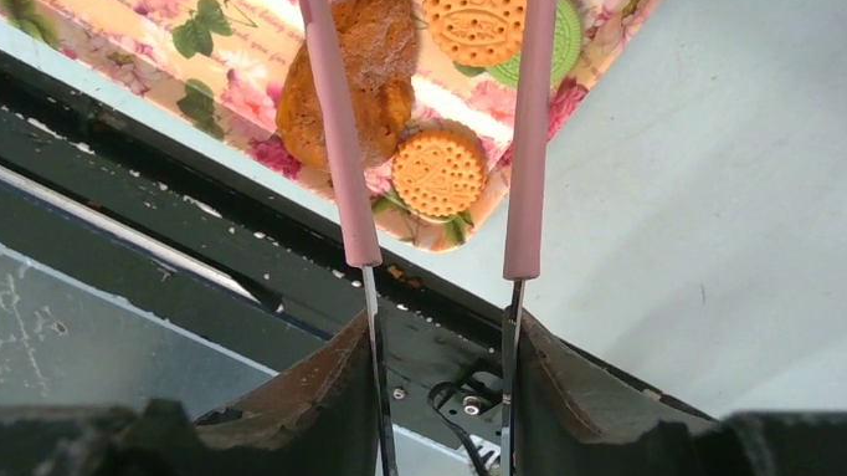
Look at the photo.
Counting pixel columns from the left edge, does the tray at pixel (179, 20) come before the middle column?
Yes.

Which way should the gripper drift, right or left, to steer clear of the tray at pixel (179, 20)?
Right.

